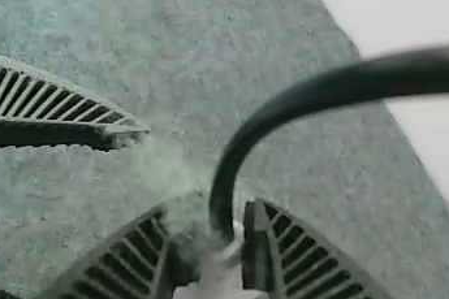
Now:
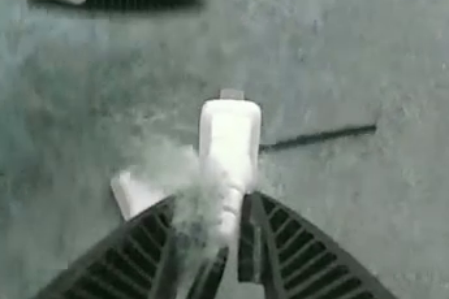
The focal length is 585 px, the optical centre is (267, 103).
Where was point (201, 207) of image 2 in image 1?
moved
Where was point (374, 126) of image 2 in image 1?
hidden
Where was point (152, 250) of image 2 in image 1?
on the gripper
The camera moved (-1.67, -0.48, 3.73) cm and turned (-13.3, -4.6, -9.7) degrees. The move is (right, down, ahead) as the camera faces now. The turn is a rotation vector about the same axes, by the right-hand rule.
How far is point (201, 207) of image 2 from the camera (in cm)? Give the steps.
In image 1: it moved, so can't triangulate
Estimated depth ≈ 12.9 cm
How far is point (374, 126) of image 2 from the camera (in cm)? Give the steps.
In image 1: hidden, so can't triangulate
Estimated depth ≈ 41.9 cm
